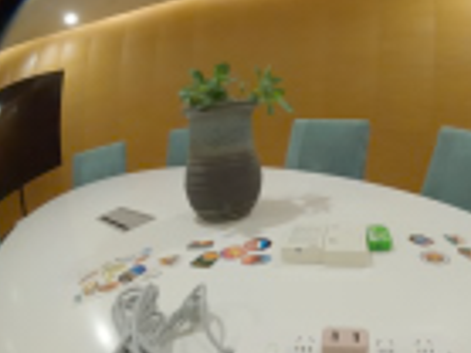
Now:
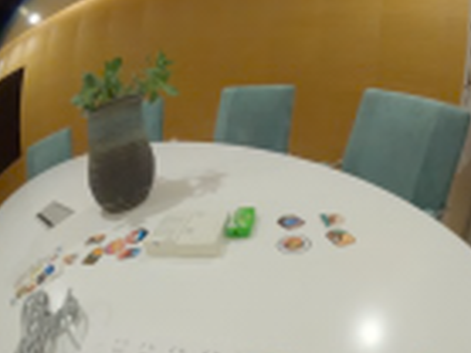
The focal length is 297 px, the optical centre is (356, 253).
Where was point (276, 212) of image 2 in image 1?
[404, 231]
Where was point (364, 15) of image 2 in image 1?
[418, 54]
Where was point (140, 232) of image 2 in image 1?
[262, 241]
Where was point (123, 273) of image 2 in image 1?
[256, 277]
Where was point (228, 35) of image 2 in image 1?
[284, 69]
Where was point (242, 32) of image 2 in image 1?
[297, 67]
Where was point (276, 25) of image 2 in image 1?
[331, 62]
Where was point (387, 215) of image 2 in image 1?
out of view
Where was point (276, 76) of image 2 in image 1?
[333, 113]
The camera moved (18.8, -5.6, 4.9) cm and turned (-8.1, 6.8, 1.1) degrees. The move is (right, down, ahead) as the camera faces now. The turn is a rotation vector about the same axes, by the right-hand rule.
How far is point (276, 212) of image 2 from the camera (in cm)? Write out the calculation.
Match in image 1: (404, 231)
Lens distortion: small
With the camera's turn undone = (404, 231) rotated by (8.1, -6.8, -1.1) degrees = (368, 188)
Shift in x = 368 - 276 = 92 px
Pixels from centre = 368 - 356 = 12 px
Depth = (focal length * move right - pixels from centre * move ahead) / shift = (297 * 18.8 - 12 * 4.9) / 92 = (5583.6 - 58.8) / 92 = 5524.8 / 92 = 60.1 cm
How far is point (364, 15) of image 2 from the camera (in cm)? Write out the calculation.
Match in image 1: (418, 54)
Lens distortion: too large to triangulate
Depth ~ 178.9 cm
